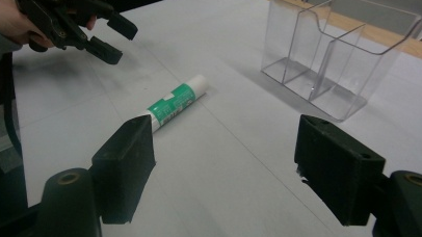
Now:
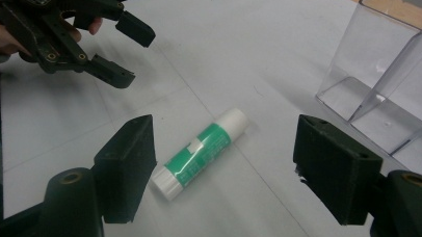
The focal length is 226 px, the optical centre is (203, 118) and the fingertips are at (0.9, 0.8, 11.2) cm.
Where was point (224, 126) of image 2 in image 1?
[191, 85]
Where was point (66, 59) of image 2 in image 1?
[71, 38]
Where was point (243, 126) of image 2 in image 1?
[205, 87]
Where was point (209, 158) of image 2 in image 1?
[178, 105]
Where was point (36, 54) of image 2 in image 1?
[50, 33]
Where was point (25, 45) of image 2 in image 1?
[41, 28]
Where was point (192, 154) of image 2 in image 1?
[166, 101]
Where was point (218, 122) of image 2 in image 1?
[186, 82]
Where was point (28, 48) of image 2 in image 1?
[43, 30]
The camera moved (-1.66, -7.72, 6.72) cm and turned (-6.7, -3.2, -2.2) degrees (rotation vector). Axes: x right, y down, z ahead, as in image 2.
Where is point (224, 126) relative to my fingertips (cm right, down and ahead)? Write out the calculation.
Match in image 1: (191, 85)
Lens distortion: small
With the camera's turn undone = (191, 85) rotated by (6.7, 3.2, 2.2) degrees = (205, 57)
Shift in y = 57 - 126 = -69 px
Pixels from centre = 57 - 118 = -61 px
Depth = (focal length · move down - pixels from centre · move ahead) / shift = (226 · (-7.72) - (-61) · 6.72) / (-69) = (-1744.72 - (-409.92)) / (-69) = -1334.8 / (-69) = 19.3 cm
Right of the camera = (x - centre x) · depth / focal length = (224 - 203) · 19.3 / 226 = 1.8 cm
Down from the camera = (y - centre y) · depth / focal length = (126 - 118) · 19.3 / 226 = 0.7 cm
Offset = (right, down, depth) - fingertips = (1.8, 0.7, 19.3) - (0.9, 0.8, 11.2) = (0.9, -0.1, 8.1) cm
If I closed now, would that point be between the fingertips? no
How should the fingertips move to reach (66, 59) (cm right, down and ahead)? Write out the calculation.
Match in image 1: (71, 38)
Lens distortion: small
With the camera's turn undone = (71, 38) rotated by (6.7, 3.2, 2.2) degrees = (85, 5)
Shift in y = 5 - 59 = -54 px
Pixels from centre = 5 - 118 = -113 px
Depth = (focal length · move down - pixels from centre · move ahead) / shift = (226 · (-7.72) - (-113) · 6.72) / (-54) = (-1744.72 - (-759.36)) / (-54) = -985.36 / (-54) = 18.2 cm
Right of the camera ≈ -11.2 cm
Down from the camera ≈ -4.7 cm
Offset = (right, down, depth) - fingertips = (-11.2, -4.7, 18.2) - (0.9, 0.8, 11.2) = (-12.1, -5.5, 7.0) cm
If I closed now, would that point be between the fingertips? no
